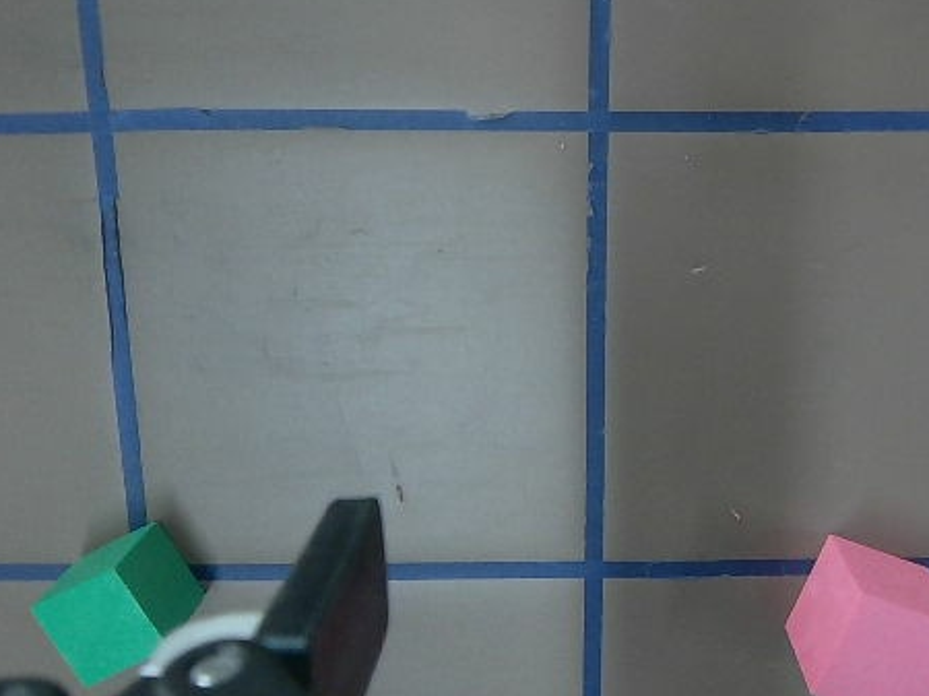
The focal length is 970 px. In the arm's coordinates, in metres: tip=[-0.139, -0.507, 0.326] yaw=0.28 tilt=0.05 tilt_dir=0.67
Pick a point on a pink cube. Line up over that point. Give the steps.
Pink cube: at (878, 635)
Going straight down, the gripper lands at: (611, 236)
Error right in the image ≈ 0.121 m
Error up in the image ≈ -0.183 m
Image right, in the arm's axes = (cos(yaw), sin(yaw)) = (cos(0.28), sin(0.28)) = (0.961, 0.276)
Image up, in the arm's axes = (-sin(yaw), cos(yaw)) = (-0.276, 0.961)
Move = error right × image right + error up × image up = 0.121 × (0.961, 0.276) + (-0.183) × (-0.276, 0.961) = (0.167, -0.142) m
Goal = tip + move = (-0.139, -0.507) + (0.167, -0.142) = (0.028, -0.649) m
Distance to move = √(0.167² + (-0.142)²) = 0.219 m
Lined up to begin with (within 0.02 m)? 0.219 ≥ 0.02, so no
